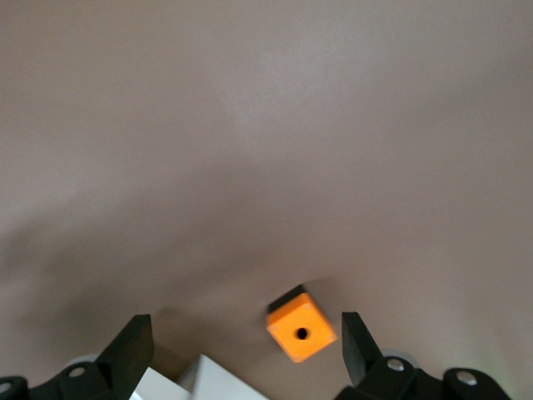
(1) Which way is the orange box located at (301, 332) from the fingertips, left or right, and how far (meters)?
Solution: About 0.065 m to the right, I think.
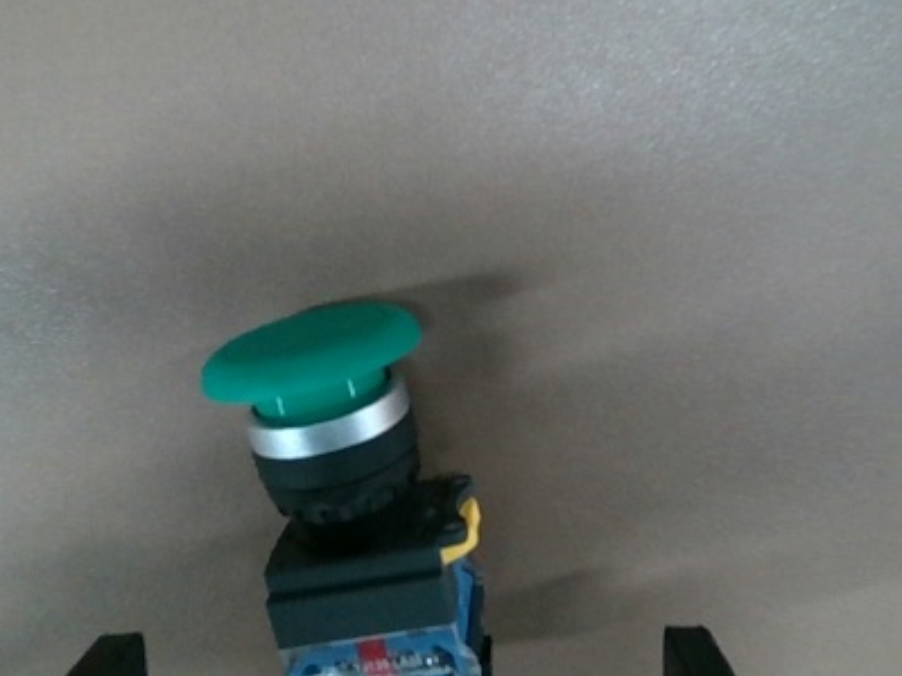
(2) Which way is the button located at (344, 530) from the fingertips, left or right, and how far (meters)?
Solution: About 0.010 m to the left, I think.
